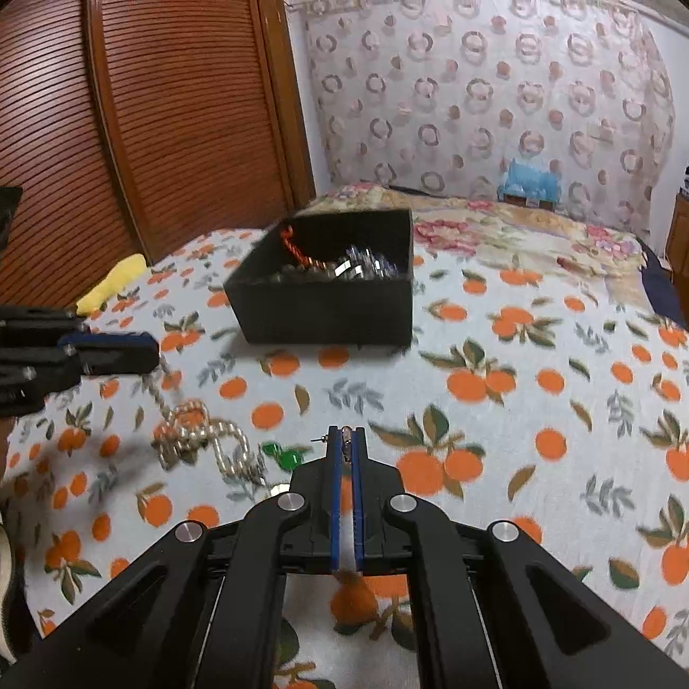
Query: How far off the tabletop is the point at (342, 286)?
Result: It's 5.0 cm up.
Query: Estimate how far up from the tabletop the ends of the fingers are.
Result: I'd estimate 4.0 cm.
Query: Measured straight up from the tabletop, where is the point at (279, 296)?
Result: It's 4.4 cm up.
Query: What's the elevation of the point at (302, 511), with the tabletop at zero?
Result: It's 7.8 cm up.
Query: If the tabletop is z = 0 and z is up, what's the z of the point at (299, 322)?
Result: It's 2.1 cm up.
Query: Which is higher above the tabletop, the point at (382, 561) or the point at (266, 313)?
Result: It's the point at (382, 561).
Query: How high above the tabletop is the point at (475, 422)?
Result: Its height is 0.0 cm.
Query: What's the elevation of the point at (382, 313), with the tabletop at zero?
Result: It's 2.9 cm up.
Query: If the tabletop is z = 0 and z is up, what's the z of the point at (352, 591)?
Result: Its height is 0.0 cm.
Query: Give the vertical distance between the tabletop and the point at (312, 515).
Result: It's 7.5 cm up.
